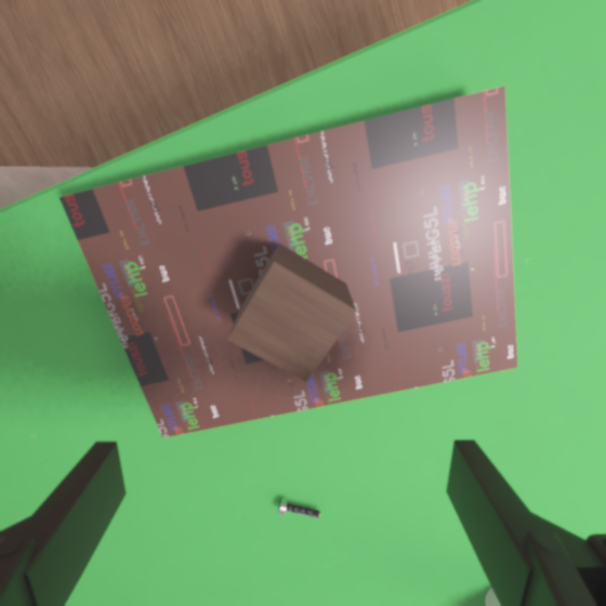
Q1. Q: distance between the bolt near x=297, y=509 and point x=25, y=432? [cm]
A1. 16.8 cm

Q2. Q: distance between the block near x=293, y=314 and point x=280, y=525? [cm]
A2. 18.0 cm

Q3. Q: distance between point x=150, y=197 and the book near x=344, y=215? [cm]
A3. 8.2 cm

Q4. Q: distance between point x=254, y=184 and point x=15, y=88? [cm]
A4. 87.0 cm

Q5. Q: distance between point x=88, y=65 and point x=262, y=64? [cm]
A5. 33.2 cm

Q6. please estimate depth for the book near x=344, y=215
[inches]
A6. 6.4 in

